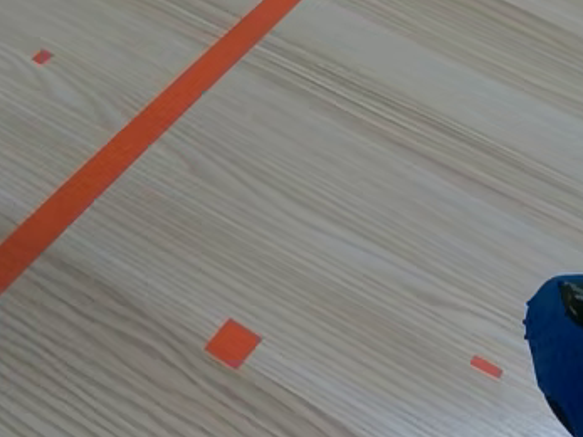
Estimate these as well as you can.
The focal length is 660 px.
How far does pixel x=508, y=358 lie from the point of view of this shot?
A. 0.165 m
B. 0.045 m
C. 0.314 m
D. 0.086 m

C.

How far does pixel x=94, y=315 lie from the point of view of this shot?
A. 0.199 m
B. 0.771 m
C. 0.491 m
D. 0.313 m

D.

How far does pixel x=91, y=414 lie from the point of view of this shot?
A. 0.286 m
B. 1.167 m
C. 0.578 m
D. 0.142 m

A.

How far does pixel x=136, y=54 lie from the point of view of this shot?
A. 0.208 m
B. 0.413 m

B.

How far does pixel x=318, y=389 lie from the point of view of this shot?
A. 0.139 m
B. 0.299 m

B.

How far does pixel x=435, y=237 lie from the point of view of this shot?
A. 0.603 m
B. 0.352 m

B.

